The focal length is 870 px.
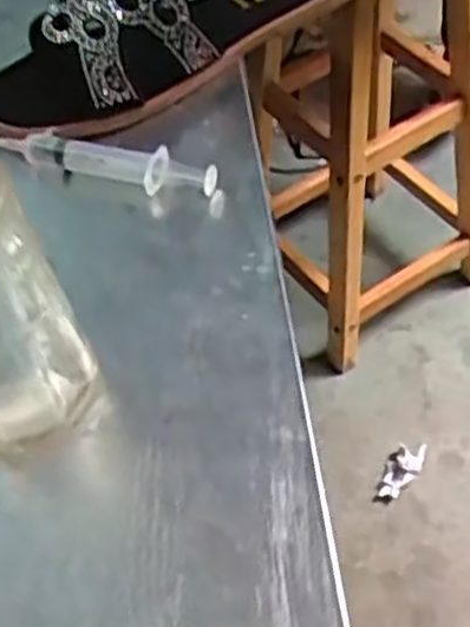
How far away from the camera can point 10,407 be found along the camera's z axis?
13.84 inches

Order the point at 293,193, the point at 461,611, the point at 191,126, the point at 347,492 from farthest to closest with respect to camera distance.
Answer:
the point at 293,193, the point at 347,492, the point at 461,611, the point at 191,126

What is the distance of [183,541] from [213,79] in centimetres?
28.3

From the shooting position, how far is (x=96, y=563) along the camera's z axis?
351 mm

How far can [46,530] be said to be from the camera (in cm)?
36.3

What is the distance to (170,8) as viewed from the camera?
48.4cm

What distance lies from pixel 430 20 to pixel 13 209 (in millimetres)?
1278

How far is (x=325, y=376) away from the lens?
4.229ft

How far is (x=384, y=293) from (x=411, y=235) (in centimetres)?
33.7

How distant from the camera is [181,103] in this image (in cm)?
51.6

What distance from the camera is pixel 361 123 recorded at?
1.01m

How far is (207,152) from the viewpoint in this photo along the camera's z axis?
0.48 metres

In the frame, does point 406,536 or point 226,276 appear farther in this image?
point 406,536

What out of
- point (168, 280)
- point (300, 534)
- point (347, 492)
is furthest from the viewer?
point (347, 492)

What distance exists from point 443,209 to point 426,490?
1.449ft

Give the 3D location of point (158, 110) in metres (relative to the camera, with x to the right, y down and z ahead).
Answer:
(-0.044, -0.116, 0.504)

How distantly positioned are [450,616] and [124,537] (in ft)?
2.68

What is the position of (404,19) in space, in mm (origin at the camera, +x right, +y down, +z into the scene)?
(280, -486, 1457)

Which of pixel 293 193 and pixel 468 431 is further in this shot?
pixel 293 193

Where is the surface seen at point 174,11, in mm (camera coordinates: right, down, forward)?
(-33, -166, 485)

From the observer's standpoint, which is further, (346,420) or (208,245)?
(346,420)

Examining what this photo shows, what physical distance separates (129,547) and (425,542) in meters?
0.84

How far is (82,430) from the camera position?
1.287ft
